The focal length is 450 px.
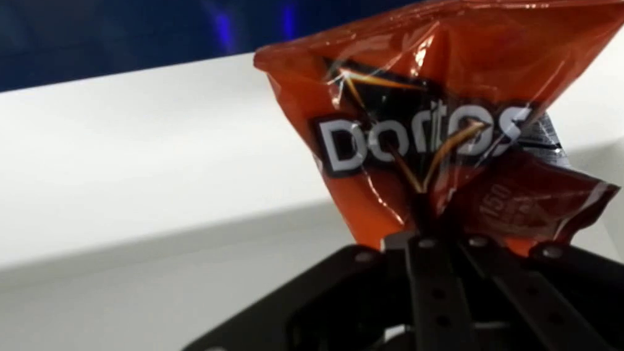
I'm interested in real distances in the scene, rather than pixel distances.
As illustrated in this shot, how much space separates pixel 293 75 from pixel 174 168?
0.243m

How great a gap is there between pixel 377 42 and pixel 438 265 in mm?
69

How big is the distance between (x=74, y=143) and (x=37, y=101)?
47 millimetres

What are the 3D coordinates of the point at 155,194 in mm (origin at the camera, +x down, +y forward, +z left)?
(17, 396, 133)

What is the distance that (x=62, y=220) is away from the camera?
40.4 cm

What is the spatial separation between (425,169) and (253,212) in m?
0.336

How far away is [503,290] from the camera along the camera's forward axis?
9.6 cm

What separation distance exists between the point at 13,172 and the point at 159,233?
0.519 ft

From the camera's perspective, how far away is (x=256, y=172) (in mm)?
392

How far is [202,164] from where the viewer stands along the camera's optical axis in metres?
0.365

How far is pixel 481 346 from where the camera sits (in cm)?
8.3

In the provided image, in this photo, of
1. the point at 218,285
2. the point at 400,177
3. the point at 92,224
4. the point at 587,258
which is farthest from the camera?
the point at 218,285

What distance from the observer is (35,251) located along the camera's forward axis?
451 millimetres

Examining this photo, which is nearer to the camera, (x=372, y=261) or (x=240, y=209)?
(x=372, y=261)

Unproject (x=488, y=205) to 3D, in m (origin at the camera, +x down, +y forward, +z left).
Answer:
(0.010, 0.148, -0.059)

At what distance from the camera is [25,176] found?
33.7cm

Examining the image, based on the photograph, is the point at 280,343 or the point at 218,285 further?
the point at 218,285

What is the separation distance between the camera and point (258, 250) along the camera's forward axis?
517 mm

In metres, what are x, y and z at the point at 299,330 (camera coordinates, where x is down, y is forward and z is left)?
(0.033, 0.097, 0.002)

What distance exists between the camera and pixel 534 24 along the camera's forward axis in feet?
0.429

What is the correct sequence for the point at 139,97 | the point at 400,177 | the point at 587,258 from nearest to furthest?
the point at 587,258
the point at 400,177
the point at 139,97

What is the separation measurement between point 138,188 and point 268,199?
119mm
